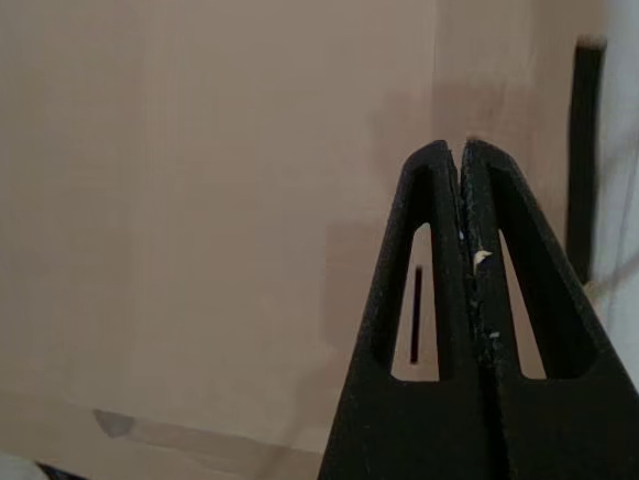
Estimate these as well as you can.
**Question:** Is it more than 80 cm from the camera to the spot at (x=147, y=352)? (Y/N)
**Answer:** N

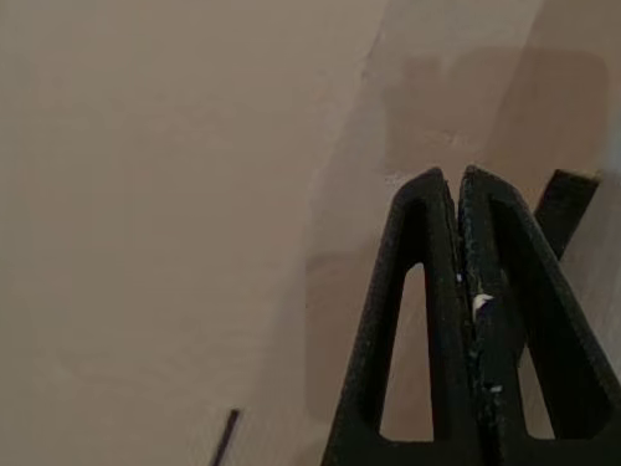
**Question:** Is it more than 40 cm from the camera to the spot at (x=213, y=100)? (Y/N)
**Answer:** N

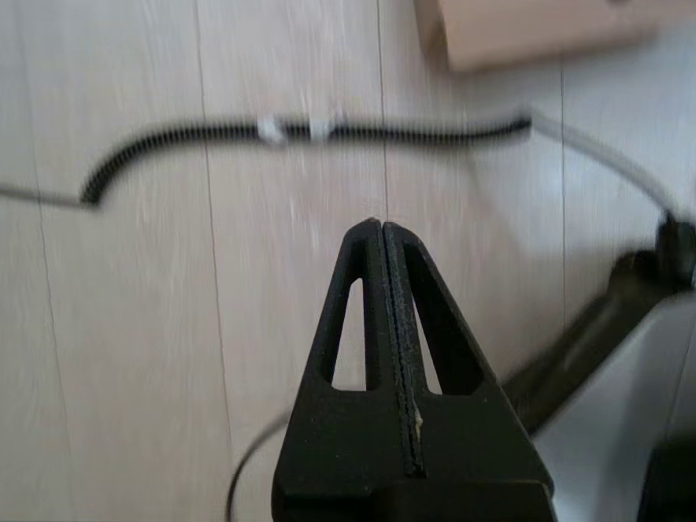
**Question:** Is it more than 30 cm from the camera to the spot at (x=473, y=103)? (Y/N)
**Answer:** Y

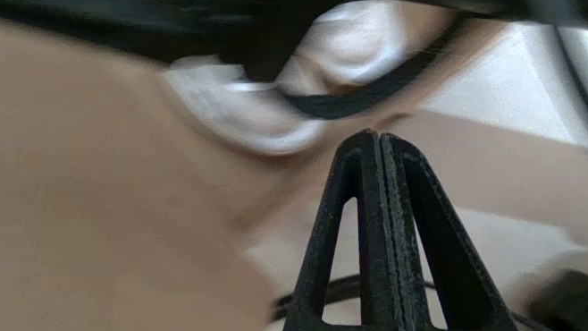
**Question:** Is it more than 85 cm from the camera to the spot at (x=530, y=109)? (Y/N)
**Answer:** N

